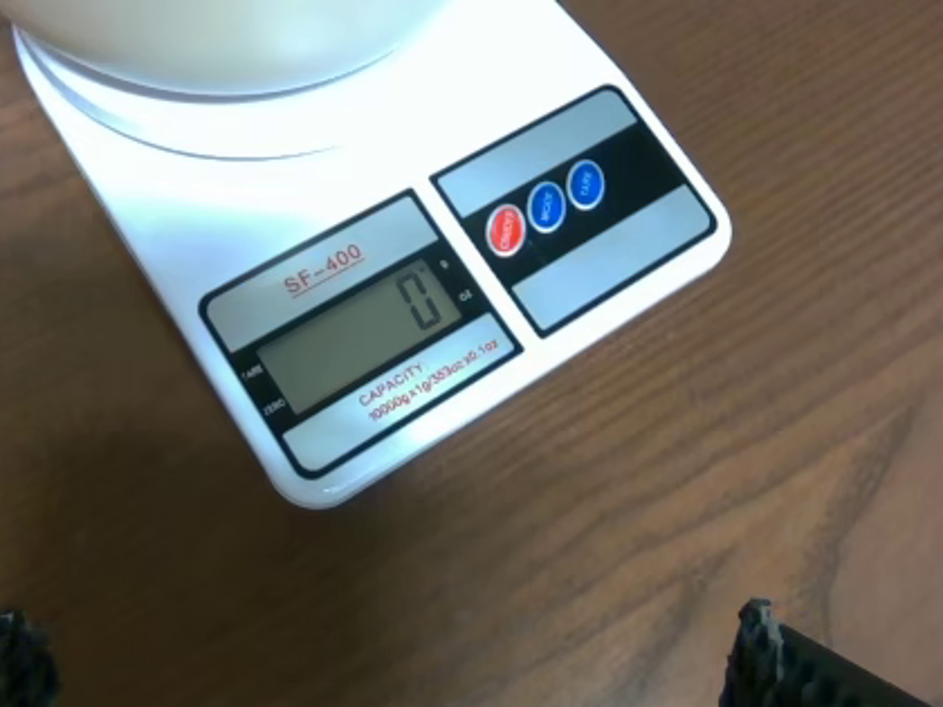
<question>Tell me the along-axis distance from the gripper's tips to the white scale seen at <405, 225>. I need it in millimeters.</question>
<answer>129 millimeters from the fingertips.</answer>
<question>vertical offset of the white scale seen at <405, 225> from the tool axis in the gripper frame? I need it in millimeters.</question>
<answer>The gripper should go 29 millimeters up.</answer>
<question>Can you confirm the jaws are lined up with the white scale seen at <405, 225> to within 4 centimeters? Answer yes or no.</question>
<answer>Yes</answer>
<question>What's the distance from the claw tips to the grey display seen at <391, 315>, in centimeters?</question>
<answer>Distance is 11.2 centimeters.</answer>
